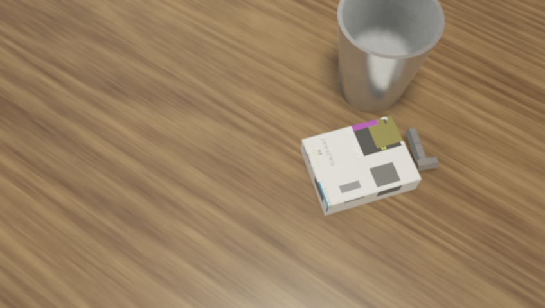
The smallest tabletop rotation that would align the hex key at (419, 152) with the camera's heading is 10 degrees.
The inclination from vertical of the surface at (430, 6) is 8 degrees.
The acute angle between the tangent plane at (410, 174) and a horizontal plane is 0 degrees.
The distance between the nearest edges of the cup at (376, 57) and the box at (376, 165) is 12mm.
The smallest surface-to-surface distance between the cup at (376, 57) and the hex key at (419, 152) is 24mm.
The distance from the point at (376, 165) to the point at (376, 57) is 82mm.
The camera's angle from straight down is 26 degrees.
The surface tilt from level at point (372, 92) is 83 degrees.
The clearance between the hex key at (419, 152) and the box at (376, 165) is 7mm.
